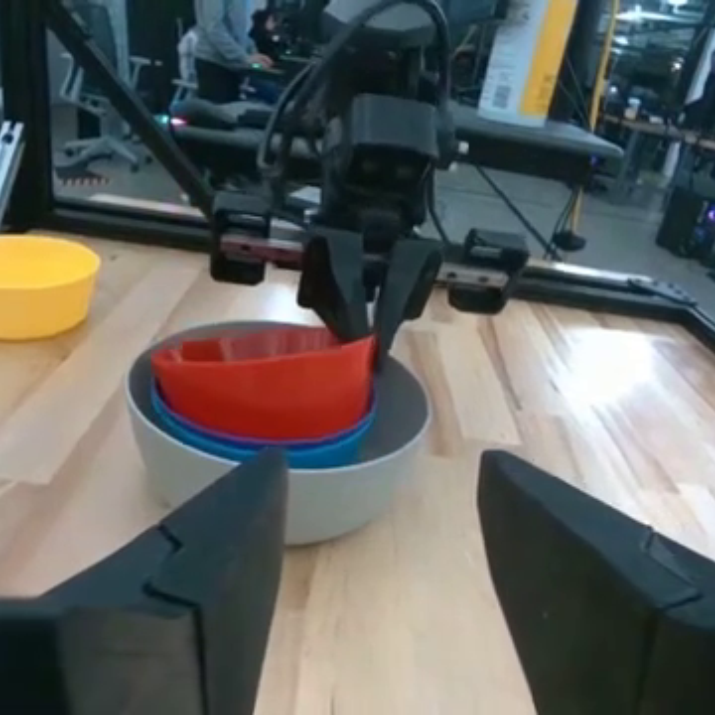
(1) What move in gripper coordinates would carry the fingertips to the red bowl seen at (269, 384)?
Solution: left 4.0 centimetres, then down 5.2 centimetres, then forward 16.3 centimetres
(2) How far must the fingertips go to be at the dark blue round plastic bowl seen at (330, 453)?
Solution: roughly 18.2 centimetres
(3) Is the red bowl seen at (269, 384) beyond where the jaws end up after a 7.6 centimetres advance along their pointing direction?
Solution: yes
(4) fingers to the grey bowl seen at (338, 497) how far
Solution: roughly 18.2 centimetres
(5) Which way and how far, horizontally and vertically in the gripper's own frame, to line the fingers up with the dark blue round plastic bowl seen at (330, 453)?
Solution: left 1.3 centimetres, then down 8.4 centimetres
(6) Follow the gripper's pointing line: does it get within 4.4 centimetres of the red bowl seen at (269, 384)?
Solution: no
